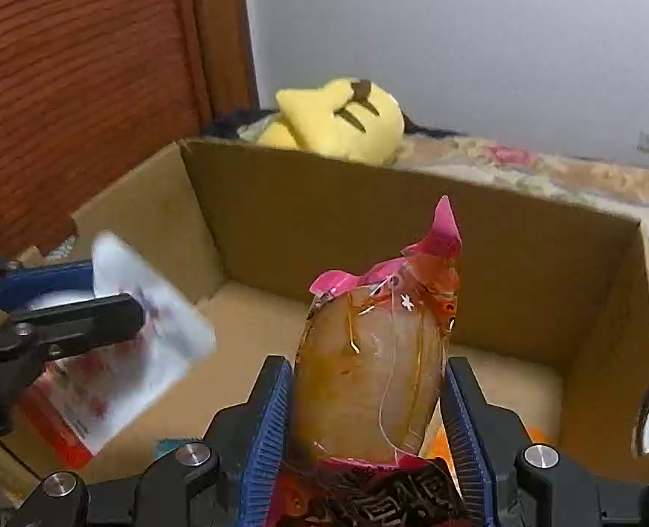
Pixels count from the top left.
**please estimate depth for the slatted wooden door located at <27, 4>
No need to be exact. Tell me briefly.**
About 61 centimeters.

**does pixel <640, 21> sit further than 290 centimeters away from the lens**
Nope.

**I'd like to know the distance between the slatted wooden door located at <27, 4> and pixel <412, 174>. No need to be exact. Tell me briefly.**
Just about 82 centimeters.

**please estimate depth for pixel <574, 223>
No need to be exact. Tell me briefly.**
Around 22 centimeters.

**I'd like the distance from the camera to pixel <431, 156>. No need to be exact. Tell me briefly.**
About 111 centimeters from the camera.

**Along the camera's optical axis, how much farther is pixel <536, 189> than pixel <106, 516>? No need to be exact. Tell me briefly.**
89 centimeters, approximately.

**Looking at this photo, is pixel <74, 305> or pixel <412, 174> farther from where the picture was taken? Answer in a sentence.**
Pixel <412, 174> lies farther out.

